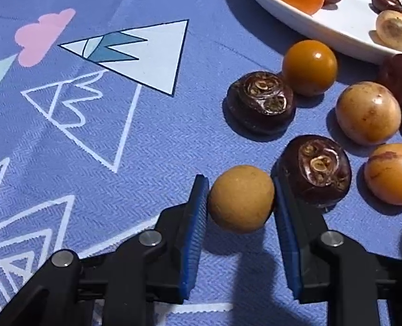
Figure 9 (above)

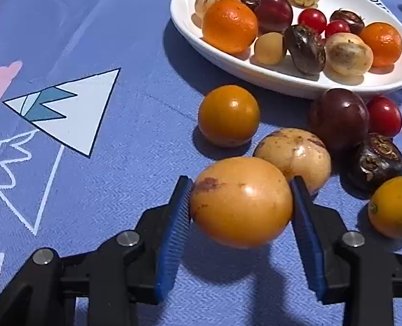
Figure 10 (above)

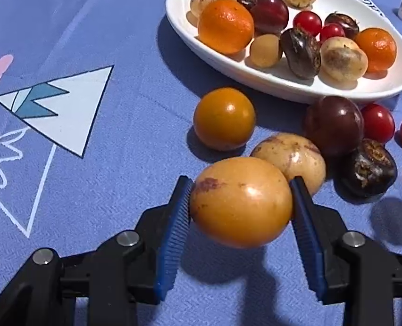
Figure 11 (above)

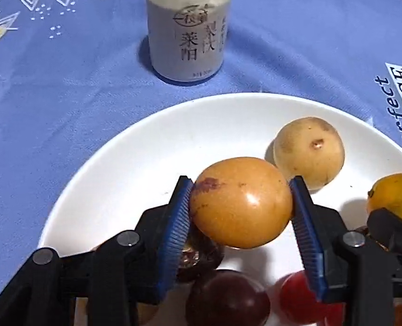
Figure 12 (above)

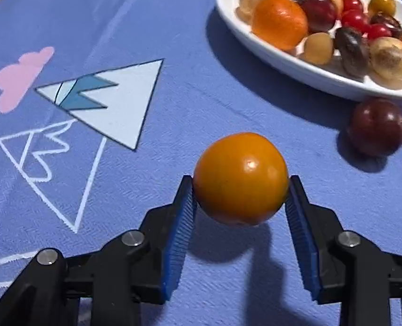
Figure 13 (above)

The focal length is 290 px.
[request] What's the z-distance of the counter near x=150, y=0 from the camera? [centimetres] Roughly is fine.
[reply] 29
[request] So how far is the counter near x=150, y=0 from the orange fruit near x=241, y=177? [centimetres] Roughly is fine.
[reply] 28
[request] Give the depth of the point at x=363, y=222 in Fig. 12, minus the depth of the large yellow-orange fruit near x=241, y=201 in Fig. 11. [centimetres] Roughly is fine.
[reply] 7
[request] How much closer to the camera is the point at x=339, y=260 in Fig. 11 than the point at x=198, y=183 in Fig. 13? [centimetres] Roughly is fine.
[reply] 4
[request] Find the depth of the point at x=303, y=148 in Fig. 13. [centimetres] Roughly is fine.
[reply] 18
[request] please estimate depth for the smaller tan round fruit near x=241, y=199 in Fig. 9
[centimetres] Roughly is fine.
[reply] 11
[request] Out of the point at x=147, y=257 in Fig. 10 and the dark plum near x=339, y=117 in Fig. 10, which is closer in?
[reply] point at x=147, y=257 in Fig. 10
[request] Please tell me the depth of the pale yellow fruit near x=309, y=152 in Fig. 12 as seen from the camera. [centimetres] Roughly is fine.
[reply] 16
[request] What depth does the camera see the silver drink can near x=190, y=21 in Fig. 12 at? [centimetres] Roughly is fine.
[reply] 18
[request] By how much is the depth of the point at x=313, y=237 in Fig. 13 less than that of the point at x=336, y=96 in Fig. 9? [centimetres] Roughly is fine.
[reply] 11
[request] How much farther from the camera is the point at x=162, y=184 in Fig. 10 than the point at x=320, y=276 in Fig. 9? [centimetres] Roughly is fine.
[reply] 10
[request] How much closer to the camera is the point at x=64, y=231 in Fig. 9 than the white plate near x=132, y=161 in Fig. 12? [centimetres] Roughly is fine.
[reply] 4
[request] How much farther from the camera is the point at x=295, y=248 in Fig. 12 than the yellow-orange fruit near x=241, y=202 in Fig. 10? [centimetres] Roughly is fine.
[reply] 6
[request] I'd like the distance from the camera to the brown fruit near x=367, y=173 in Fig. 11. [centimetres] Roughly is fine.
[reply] 16
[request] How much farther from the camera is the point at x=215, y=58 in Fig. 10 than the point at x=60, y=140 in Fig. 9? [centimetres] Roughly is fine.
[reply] 4
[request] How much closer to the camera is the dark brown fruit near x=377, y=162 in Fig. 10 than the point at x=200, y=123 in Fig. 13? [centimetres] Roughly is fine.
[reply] 4
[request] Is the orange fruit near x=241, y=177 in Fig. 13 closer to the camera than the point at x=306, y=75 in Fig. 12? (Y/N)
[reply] Y.
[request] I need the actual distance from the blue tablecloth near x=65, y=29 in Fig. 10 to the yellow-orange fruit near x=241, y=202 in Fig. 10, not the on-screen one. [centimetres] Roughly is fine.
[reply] 29
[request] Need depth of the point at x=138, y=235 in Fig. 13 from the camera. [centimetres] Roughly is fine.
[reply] 9
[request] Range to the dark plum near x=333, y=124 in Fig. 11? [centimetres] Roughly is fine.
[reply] 15
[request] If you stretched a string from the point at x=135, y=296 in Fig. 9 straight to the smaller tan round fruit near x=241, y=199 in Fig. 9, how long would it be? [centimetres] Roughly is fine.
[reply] 6
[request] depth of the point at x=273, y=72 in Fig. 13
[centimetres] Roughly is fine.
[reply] 22
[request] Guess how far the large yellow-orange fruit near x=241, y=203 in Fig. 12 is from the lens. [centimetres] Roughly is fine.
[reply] 10
